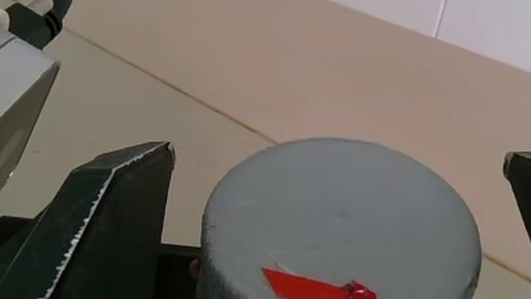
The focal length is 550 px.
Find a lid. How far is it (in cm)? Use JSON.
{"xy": [341, 225], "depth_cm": 8.3}
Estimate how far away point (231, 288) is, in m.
0.07
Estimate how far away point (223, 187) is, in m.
0.09
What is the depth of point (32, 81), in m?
0.11
